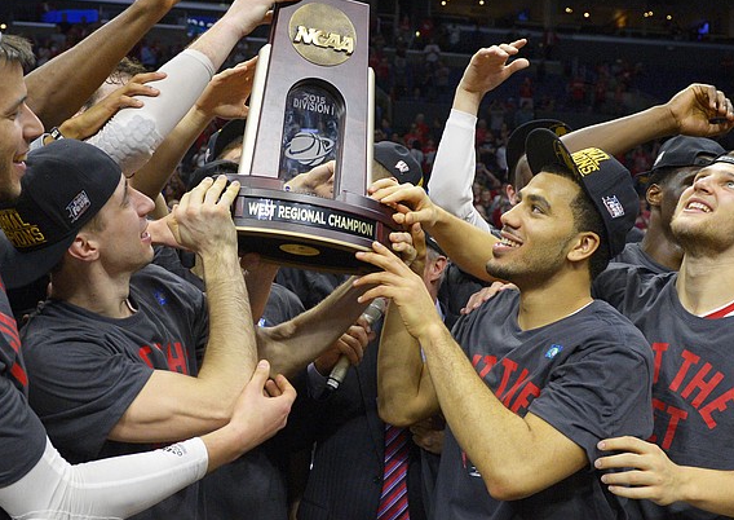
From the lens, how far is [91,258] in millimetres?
2464

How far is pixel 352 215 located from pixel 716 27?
3120 cm

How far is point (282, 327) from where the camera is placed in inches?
120

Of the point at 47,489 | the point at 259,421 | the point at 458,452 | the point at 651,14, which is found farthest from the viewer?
the point at 651,14

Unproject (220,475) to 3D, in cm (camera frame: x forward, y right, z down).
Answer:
(318, -45, 66)

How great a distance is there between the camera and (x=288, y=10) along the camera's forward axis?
2755 mm

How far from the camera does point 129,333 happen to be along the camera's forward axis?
8.26ft

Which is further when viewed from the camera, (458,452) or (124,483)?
(458,452)

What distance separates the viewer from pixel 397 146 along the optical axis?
12.6ft

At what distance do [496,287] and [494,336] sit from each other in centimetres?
43

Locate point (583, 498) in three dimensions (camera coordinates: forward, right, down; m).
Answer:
(2.65, 0.55, 0.61)

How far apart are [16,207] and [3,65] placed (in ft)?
1.36

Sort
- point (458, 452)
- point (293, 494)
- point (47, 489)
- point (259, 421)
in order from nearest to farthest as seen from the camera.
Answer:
point (47, 489), point (259, 421), point (458, 452), point (293, 494)

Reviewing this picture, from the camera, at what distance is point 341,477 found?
3313mm

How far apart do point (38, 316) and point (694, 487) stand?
1657 mm

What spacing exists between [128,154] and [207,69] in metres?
0.34

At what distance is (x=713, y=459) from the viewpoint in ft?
9.29

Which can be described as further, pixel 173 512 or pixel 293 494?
pixel 293 494

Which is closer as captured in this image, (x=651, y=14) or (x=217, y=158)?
(x=217, y=158)

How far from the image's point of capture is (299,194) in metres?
2.40

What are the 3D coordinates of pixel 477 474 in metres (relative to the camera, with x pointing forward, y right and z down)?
(2.75, 0.29, 0.57)

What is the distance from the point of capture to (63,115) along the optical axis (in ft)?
10.1

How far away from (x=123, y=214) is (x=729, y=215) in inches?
68.6
